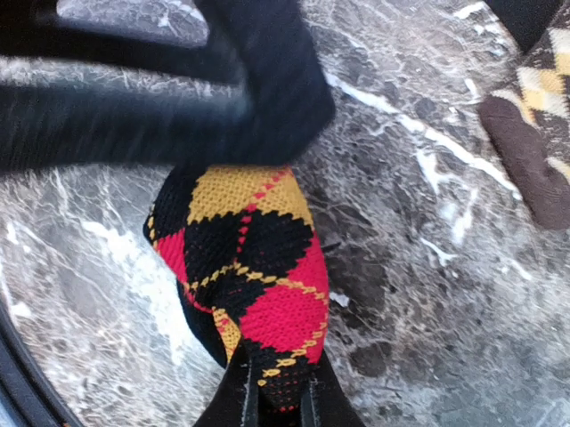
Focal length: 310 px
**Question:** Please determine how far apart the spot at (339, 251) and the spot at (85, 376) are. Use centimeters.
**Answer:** about 13.0 cm

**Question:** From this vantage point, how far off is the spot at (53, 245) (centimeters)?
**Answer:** about 12.0 cm

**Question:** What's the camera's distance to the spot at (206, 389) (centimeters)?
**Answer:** about 10.8 cm

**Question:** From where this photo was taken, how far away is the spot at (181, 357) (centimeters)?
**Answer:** about 11.0 cm

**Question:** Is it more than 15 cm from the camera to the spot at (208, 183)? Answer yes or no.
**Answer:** no

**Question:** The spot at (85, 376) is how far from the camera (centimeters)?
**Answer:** about 10.9 cm

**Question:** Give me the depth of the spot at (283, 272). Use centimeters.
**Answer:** about 6.8 cm

